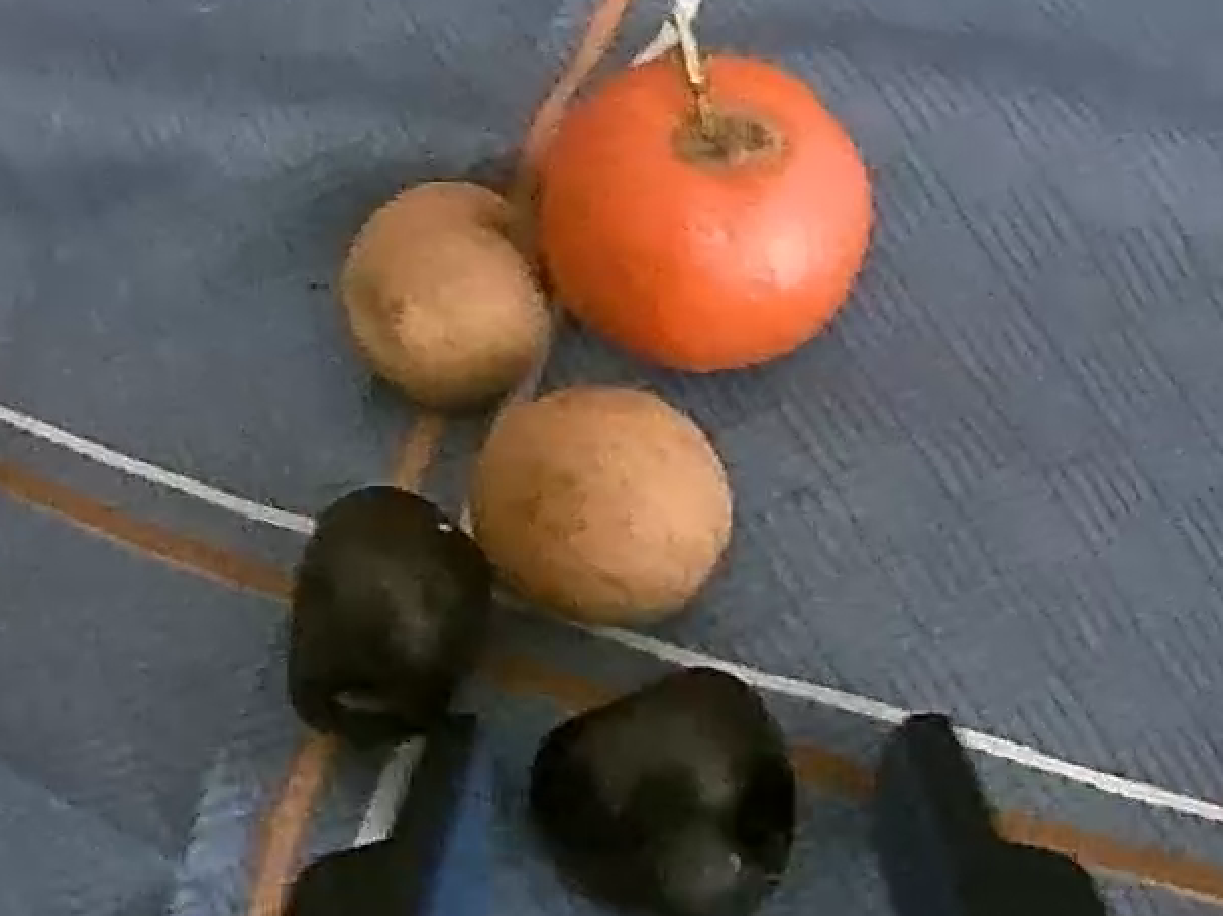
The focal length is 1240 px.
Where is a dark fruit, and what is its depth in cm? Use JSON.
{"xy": [666, 789], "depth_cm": 11.2}
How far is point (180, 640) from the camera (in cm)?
13.6
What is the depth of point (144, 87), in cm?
16.5
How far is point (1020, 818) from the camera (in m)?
0.124
